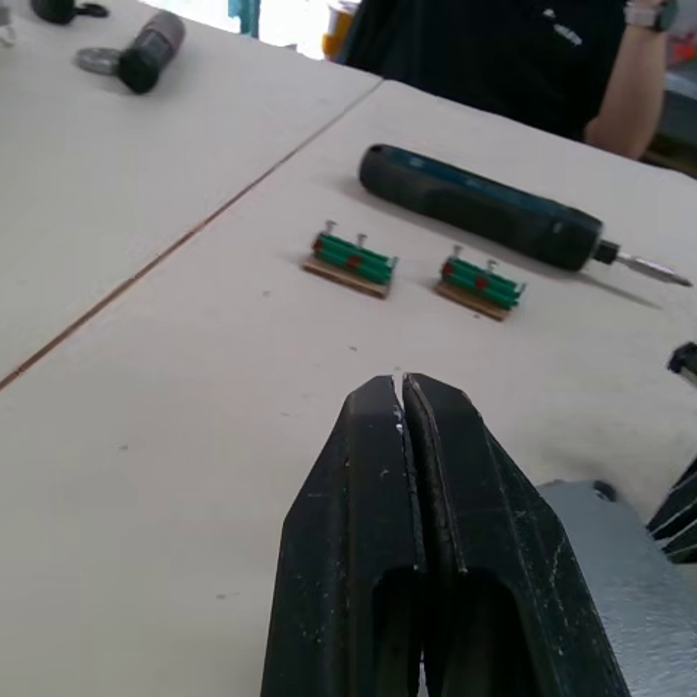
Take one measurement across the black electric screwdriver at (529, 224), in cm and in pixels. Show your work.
Real size ≈ 22.8 cm
Endpoints: (362, 164), (690, 283)
Size in the image = √((690 - 362)² + (283 - 164)²) = 349 px
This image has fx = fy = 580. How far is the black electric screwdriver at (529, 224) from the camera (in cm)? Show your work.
Distance from the camera = focal length · real size / size in the image = 580 · 22.8 / 349 = 37.9 cm
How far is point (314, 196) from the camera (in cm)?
38.1
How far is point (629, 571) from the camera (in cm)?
14.1
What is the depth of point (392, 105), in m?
0.573
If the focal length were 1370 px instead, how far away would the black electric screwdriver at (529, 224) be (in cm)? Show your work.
Distance from the camera = focal length · real size / size in the image = 1370 · 22.8 / 349 = 89.5 cm
